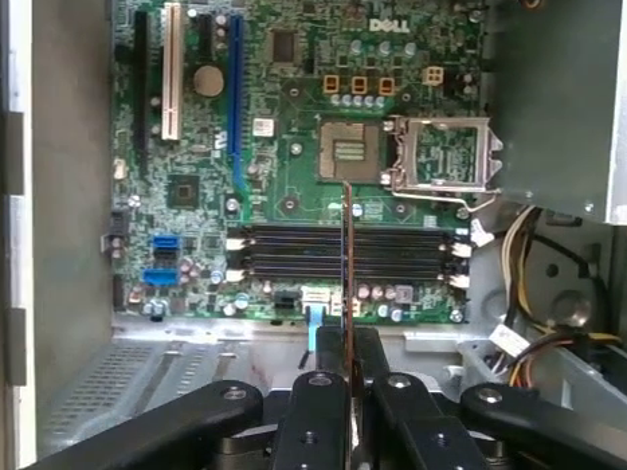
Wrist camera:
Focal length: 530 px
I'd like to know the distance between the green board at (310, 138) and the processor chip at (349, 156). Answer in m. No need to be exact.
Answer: 0.03 m
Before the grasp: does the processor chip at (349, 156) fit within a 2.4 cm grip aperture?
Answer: no
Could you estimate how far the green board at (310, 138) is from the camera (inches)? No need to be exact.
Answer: 14 in
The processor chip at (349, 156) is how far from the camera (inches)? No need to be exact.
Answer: 14 in
